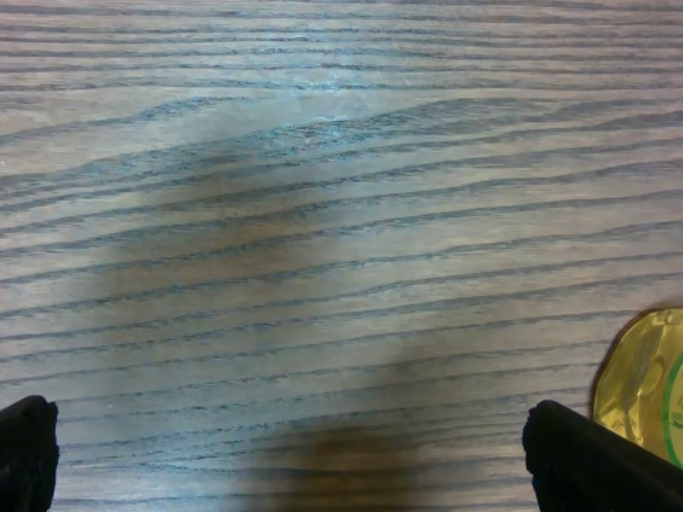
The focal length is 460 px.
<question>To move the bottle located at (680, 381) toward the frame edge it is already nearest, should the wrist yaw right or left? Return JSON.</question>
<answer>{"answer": "left"}</answer>
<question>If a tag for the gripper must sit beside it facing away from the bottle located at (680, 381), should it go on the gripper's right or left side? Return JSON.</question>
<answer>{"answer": "left"}</answer>
